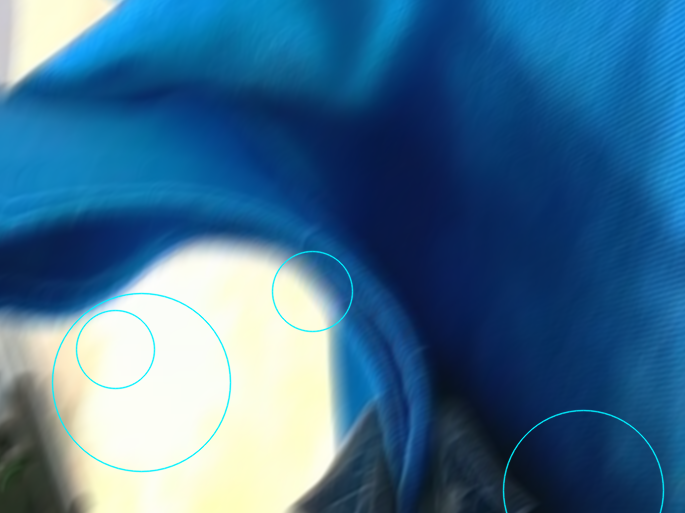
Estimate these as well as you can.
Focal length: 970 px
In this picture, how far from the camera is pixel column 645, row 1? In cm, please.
12.3
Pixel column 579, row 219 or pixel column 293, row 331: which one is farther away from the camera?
pixel column 293, row 331
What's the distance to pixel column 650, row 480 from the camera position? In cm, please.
11.9
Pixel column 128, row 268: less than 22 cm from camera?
yes
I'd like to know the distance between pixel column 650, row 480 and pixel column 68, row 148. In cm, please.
9.2
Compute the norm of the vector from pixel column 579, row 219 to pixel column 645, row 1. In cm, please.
3.0
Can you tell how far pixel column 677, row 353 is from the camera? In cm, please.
11.7
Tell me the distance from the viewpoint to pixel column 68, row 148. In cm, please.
14.2
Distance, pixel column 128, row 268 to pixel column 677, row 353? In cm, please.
8.1
